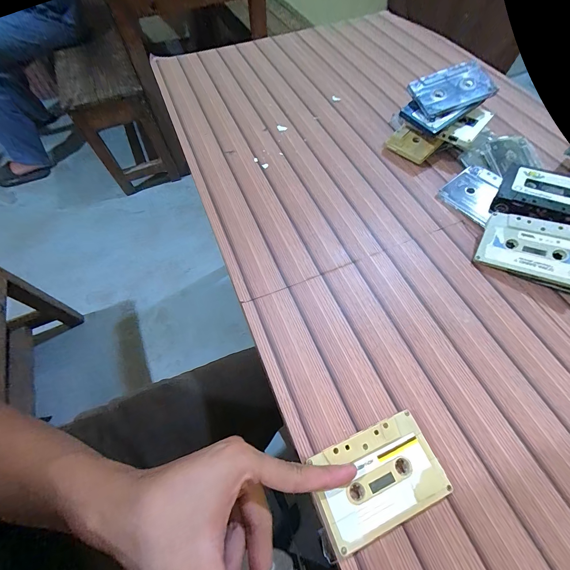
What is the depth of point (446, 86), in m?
0.377
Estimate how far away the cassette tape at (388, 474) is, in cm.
22.1
